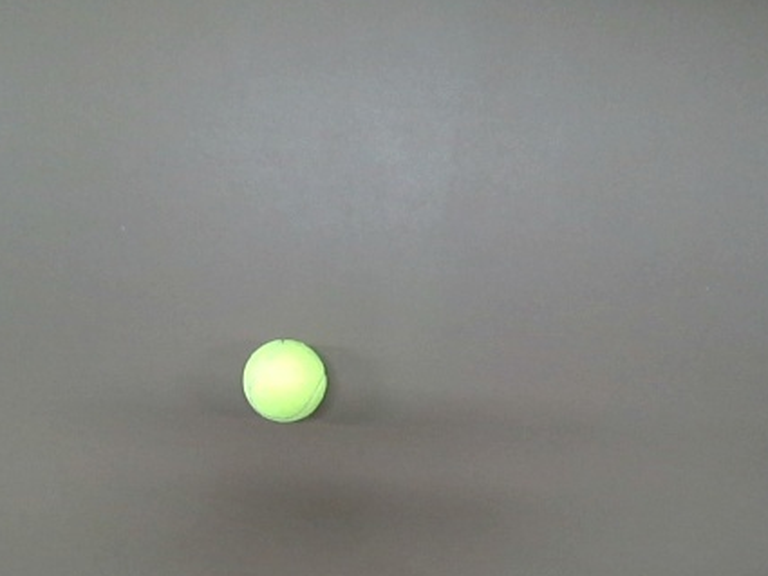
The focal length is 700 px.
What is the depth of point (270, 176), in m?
0.57
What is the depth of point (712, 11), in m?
0.55
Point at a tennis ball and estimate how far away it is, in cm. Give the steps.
Location: (284, 378)
Edge pixels: (244, 380), (326, 380)
Apparent span = 326 - 244 = 82 px
Physical span ~ 6.3 cm
Distance from the camera = focal length * physical span / apparent span = 700 * 6.3 / 82 = 53.8 cm
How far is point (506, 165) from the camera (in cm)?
56.4
